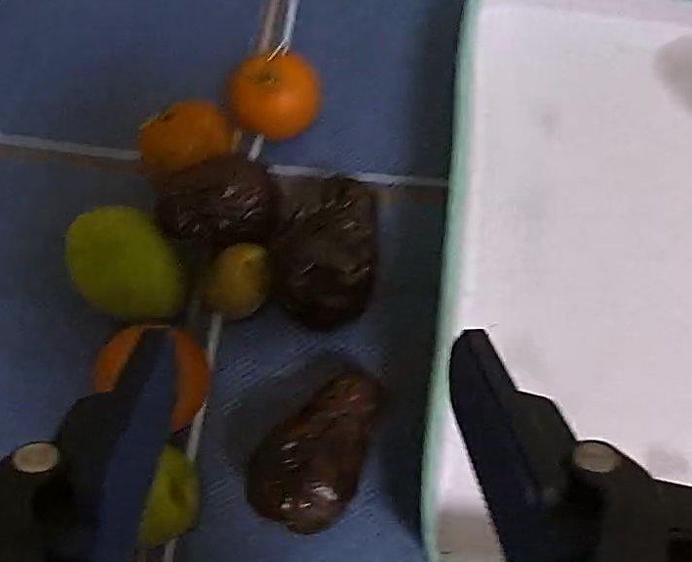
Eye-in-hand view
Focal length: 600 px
Do you have the dark wrinkled avocado-shaped fruit in sight? Write 1 for yes and 0 for no. Answer: 1
farther from camera: point (285, 559) or point (125, 534)? Answer: Point (285, 559)
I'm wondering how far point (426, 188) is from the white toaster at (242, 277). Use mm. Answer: White toaster not visible
Is a small green fruit in the frame? Write 1 for yes and 0 for no. Answer: 1
Point to any dark wrinkled fruits, then give the depth in mm. Answer: (325, 248), 189 mm
